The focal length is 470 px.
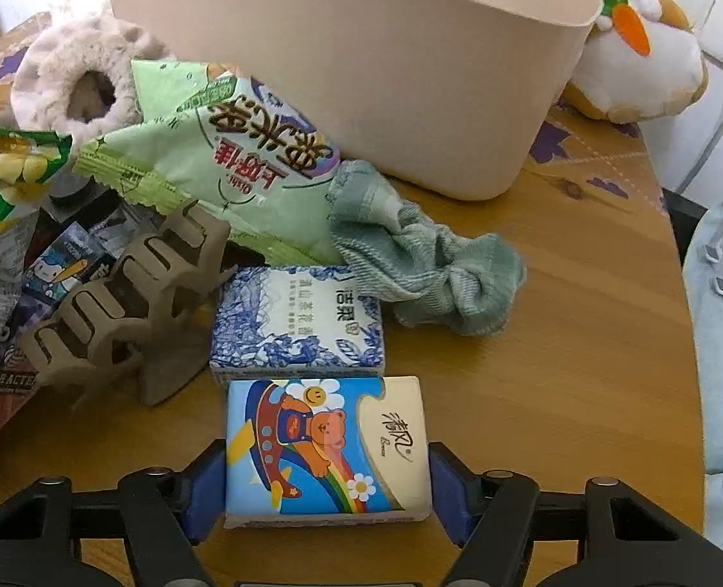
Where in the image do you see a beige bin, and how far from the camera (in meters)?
(354, 72), 0.208 meters

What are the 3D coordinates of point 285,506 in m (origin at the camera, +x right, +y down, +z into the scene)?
(-0.019, 0.055, 0.115)

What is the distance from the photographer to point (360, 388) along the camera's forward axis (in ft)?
0.442

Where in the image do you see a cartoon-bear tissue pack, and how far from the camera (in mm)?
(323, 450), 123 mm

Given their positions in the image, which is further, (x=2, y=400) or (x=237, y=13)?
(x=237, y=13)

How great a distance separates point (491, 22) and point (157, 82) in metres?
0.143

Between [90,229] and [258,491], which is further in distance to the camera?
[90,229]

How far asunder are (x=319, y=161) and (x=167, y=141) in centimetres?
6.0

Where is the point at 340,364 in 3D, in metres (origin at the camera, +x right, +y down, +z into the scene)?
(-0.007, 0.025, 0.167)

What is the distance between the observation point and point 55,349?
13.1 centimetres

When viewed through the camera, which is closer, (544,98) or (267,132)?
(267,132)

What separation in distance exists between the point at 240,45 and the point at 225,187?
10.0 centimetres

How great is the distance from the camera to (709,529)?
8.99 inches

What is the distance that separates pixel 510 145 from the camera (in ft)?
0.714

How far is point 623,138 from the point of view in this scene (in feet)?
1.118

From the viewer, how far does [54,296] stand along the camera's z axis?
14.4 centimetres

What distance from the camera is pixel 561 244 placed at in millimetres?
251

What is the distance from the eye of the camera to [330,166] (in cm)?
18.9

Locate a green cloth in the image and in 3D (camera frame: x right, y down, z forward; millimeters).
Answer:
(430,269), at (24, -9, 168)

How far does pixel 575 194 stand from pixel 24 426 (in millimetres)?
324

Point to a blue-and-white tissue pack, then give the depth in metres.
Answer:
(298, 318), 0.176 metres
